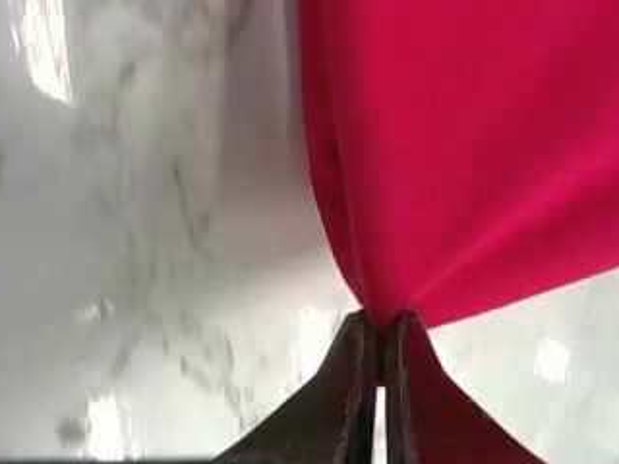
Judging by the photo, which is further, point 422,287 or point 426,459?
point 422,287

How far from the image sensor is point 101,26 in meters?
0.12

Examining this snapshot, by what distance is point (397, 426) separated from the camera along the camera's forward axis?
9.0cm

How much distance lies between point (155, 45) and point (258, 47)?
0.066 feet

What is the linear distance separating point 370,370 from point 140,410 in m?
0.07

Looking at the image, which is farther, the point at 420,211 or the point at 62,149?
the point at 420,211

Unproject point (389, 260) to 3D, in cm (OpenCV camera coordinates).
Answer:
(1.6, 0.6, 15.3)

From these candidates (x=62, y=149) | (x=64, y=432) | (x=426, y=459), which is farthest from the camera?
(x=64, y=432)

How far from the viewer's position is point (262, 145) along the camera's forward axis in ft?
0.49

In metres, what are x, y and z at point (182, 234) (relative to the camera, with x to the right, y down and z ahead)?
(-0.024, 0.001, 0.148)

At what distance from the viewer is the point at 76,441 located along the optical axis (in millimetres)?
153

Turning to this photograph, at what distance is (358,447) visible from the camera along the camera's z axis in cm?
8.6

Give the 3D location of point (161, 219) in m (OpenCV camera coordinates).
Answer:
(-0.027, -0.002, 0.144)

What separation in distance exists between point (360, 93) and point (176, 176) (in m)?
0.04

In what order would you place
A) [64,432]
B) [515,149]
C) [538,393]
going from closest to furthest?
[64,432] → [515,149] → [538,393]

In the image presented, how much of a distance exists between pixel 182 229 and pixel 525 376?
148mm

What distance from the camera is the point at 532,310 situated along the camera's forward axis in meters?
0.23

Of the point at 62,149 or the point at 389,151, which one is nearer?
the point at 62,149

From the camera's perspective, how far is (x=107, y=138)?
0.433 ft

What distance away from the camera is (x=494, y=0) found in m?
0.16

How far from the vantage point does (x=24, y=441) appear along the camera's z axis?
0.14 meters

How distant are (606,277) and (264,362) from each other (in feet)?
0.47

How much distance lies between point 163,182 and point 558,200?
0.311 ft
